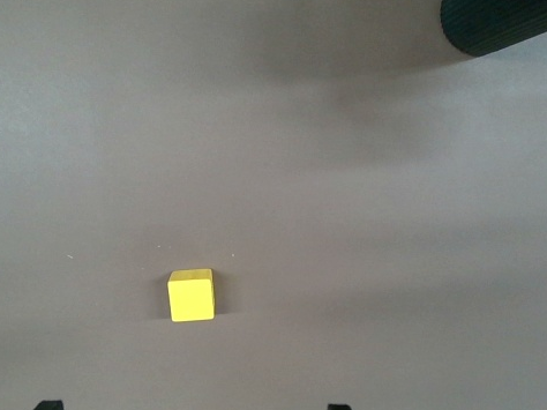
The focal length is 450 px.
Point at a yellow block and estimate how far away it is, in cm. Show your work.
Pixel: (188, 285)
Edge pixels: (189, 271), (193, 320)
Size in the image = sqrt((193 - 189)**2 + (320 - 271)**2) = 49 px
Real size ~ 5.8 cm
Distance = focal length * real size / size in the image = 450 * 5.8 / 49 = 53.3 cm
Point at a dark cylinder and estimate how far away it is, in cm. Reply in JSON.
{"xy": [492, 10], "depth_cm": 40.4}
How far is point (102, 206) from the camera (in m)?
0.539
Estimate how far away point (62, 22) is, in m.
0.496
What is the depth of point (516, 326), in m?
0.580
